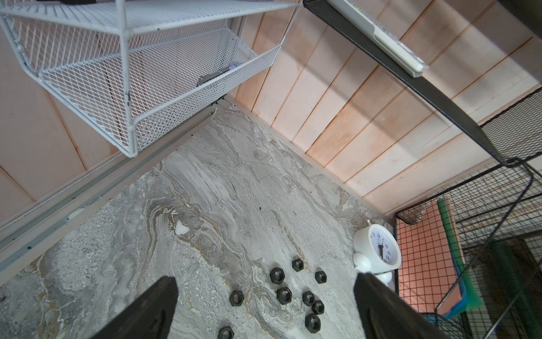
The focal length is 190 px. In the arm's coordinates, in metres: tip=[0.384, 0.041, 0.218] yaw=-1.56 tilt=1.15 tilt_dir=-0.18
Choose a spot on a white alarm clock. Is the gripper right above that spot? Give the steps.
White alarm clock: pixel (375, 244)
Spot straight below the gripper: (202, 308)
Offset right in the image: about 0.325 m
Offset up in the image: about 0.108 m
Image right, in the arm's axes = (cos(yaw), sin(yaw)) = (cos(-1.56), sin(-1.56)) = (0.011, -1.000)
Image up, in the arm's axes = (-sin(yaw), cos(yaw)) = (1.000, 0.011)
Move = offset right * image right + offset up * image up = 0.325 * (0.011, -1.000) + 0.108 * (1.000, 0.011) = (0.112, -0.324) m
Goal = tip + move = (0.384, 0.041) + (0.112, -0.324) = (0.496, -0.283) m
Length of the move = sqrt(0.112^2 + (-0.324)^2) = 0.343 m
Lined up (within 0.02 m)? 0.343 >= 0.02, so no
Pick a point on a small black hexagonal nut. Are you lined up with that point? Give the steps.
Small black hexagonal nut: pixel (283, 292)
Spot straight below the gripper: (202, 308)
Offset right in the image: about 0.117 m
Offset up in the image: about 0.021 m
Image right, in the arm's axes = (cos(yaw), sin(yaw)) = (cos(-1.56), sin(-1.56)) = (0.011, -1.000)
Image up, in the arm's axes = (-sin(yaw), cos(yaw)) = (1.000, 0.011)
Move = offset right * image right + offset up * image up = 0.117 * (0.011, -1.000) + 0.021 * (1.000, 0.011) = (0.022, -0.117) m
Goal = tip + move = (0.384, 0.041) + (0.022, -0.117) = (0.406, -0.076) m
Length of the move = sqrt(0.022^2 + (-0.117)^2) = 0.119 m
Lined up (within 0.02 m)? 0.119 >= 0.02, so no
